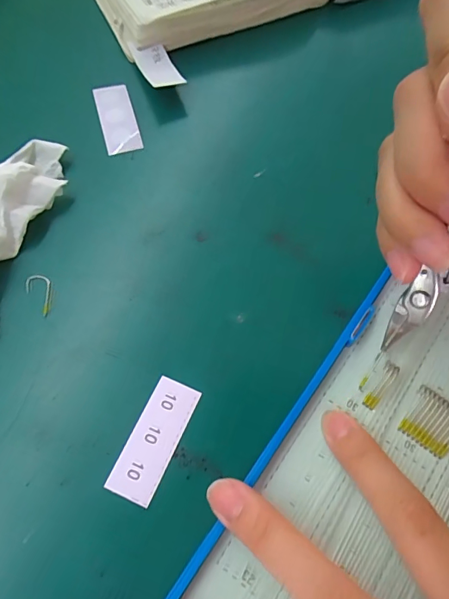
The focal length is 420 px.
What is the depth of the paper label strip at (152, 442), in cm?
16.1
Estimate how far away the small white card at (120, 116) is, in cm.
22.4
